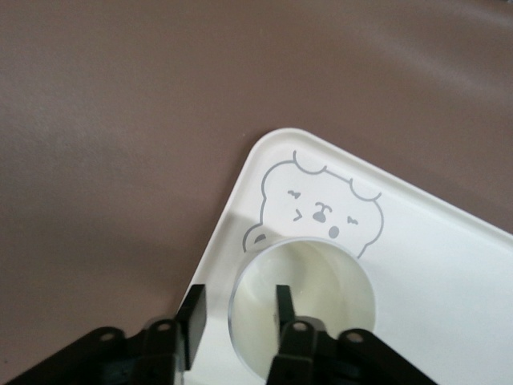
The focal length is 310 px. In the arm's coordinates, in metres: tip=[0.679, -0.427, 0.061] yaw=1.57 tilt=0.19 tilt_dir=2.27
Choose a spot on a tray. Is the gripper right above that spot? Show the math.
Tray: at (437, 265)
Going straight down, the gripper lands at: (234, 293)
Error right in the image ≈ 0.165 m
Error up in the image ≈ 0.006 m
Image right, in the arm's axes = (cos(yaw), sin(yaw)) = (cos(1.57), sin(1.57)) = (0.001, 1.000)
Image up, in the arm's axes = (-sin(yaw), cos(yaw)) = (-1.000, 0.001)
Move = error right · image right + error up · image up = 0.165 · (0.001, 1.000) + 0.006 · (-1.000, 0.001) = (-0.006, 0.165) m
New position = tip + move = (0.679, -0.427) + (-0.006, 0.165) = (0.673, -0.262) m
Length of the move = √((-0.006)² + 0.165²) = 0.165 m
Lined up (within 0.02 m)? 0.165 ≥ 0.02, so no
